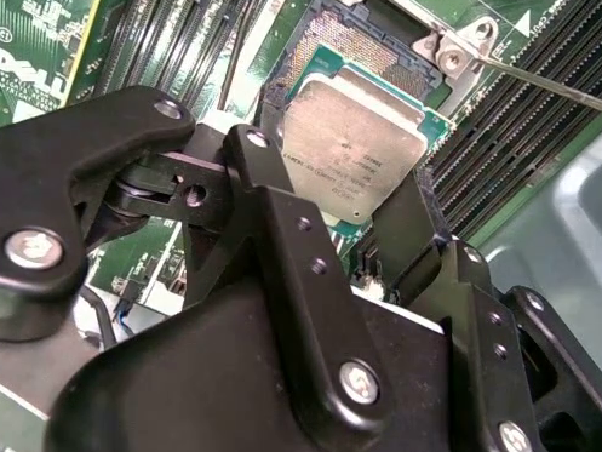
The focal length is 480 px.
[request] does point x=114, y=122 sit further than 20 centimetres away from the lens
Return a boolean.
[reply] False
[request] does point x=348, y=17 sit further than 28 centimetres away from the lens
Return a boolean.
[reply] False
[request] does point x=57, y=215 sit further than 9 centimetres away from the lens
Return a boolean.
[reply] False
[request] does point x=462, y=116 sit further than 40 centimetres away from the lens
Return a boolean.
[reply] False
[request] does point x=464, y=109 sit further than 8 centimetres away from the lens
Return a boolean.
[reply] True
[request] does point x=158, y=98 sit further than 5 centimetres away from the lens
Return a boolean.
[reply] True
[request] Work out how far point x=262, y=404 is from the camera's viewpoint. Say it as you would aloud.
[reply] Six centimetres.
